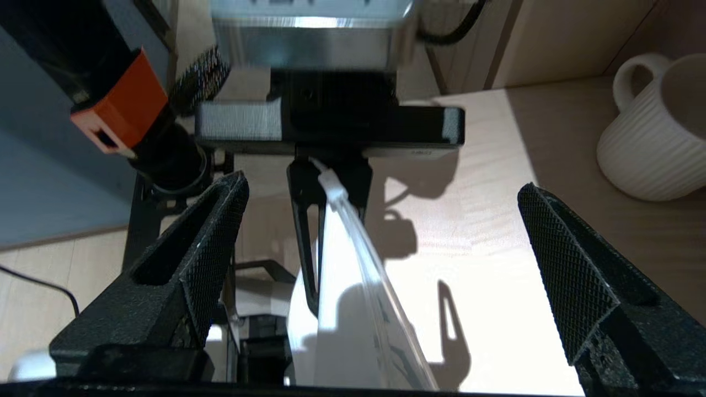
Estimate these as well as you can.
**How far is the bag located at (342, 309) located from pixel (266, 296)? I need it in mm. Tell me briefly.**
A string stretched from the bag located at (342, 309) to pixel (266, 296) would measure 759 millimeters.

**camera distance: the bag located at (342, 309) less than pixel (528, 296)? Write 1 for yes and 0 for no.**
1

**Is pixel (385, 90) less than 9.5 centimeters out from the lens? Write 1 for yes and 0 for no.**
0

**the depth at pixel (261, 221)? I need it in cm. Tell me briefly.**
Pixel (261, 221) appears at a camera distance of 118.0 centimeters.

